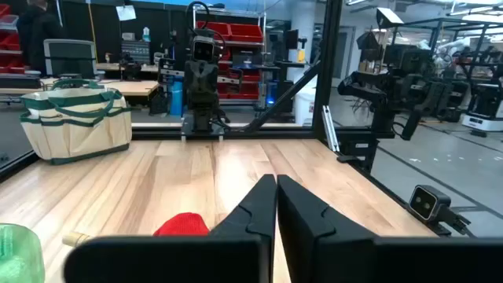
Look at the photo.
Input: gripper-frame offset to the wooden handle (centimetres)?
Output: 22.7 to the left, 15.5 down and 14.8 forward
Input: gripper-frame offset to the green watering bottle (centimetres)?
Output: 21.7 to the left, 11.9 down and 7.8 forward
